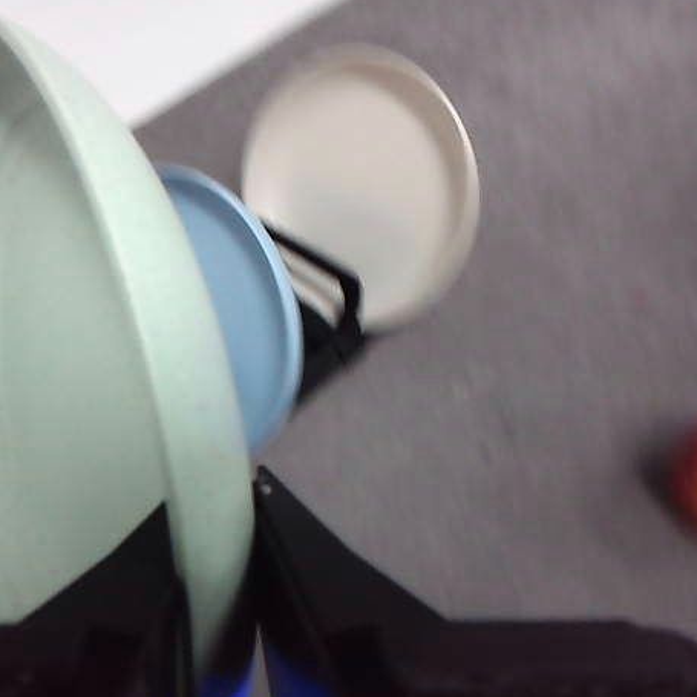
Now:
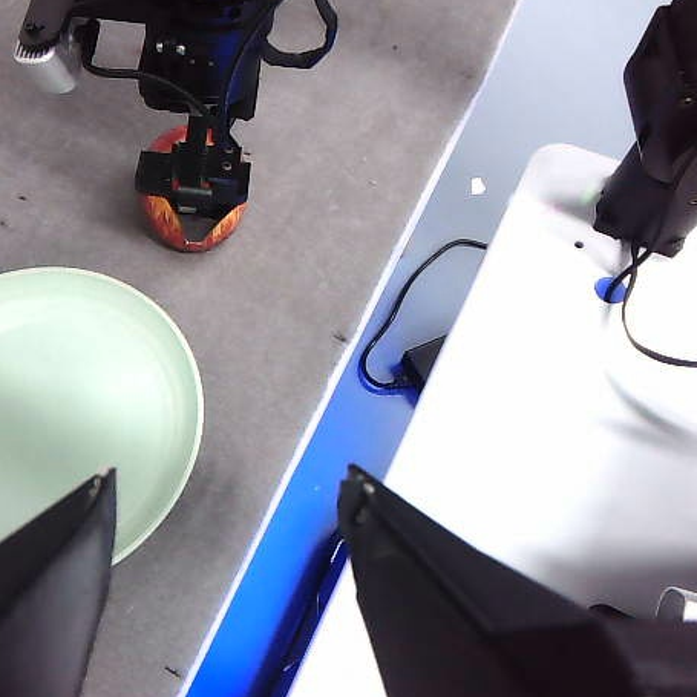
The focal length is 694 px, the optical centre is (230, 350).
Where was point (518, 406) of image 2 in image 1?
out of view
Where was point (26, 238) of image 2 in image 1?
[510, 480]
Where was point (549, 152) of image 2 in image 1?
out of view
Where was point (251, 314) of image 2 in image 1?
out of view
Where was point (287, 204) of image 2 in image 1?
out of view
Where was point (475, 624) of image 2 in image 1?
on the gripper
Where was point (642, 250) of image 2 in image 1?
out of view
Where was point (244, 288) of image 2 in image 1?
out of view
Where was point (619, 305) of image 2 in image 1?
out of view
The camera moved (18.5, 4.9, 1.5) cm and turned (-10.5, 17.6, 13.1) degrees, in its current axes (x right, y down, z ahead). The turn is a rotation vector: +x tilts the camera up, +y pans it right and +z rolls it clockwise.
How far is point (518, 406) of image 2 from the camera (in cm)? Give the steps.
In image 1: out of view, so can't triangulate
Estimated depth ≈ 42.4 cm
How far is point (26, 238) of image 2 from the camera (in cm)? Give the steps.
In image 1: (510, 480)
Lens distortion: small
Corrected for the turn = (510, 480) rotated by (10.5, -17.6, -13.1) degrees = (289, 309)
Parallax in x = 289 - 26 = 263 px
Pixels from centre = 289 - 230 = 59 px
Depth = (focal length * move right - pixels from centre * move ahead) / parallax = (694 * 18.5 - 59 * 1.5) / 263 = (12839 - 88.5) / 263 = 12750.5 / 263 = 48.5 cm
